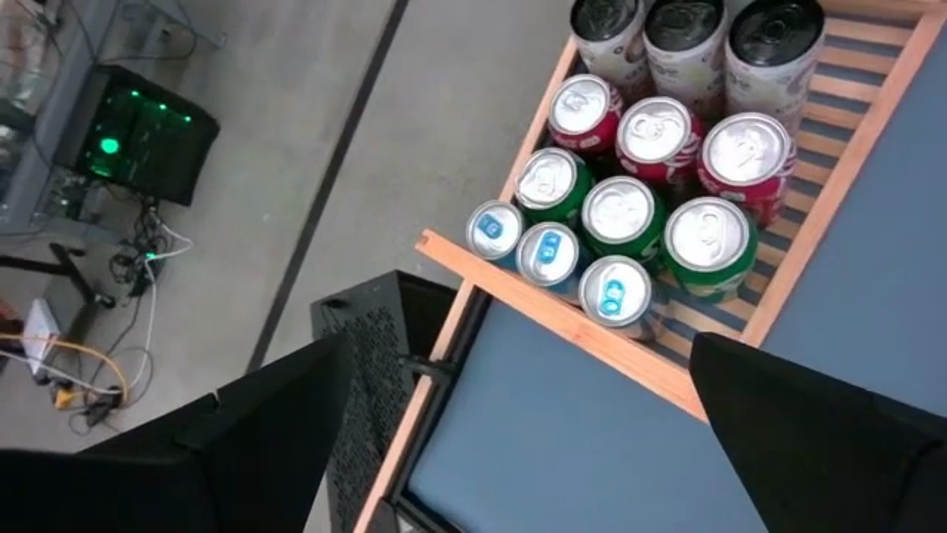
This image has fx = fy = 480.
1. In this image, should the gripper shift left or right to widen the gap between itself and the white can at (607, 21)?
left
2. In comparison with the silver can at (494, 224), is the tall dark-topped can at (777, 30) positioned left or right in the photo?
right
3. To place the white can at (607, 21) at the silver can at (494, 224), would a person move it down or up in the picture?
down
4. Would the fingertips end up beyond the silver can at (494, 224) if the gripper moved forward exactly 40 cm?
yep
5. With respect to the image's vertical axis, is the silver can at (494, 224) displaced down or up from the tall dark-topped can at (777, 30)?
down
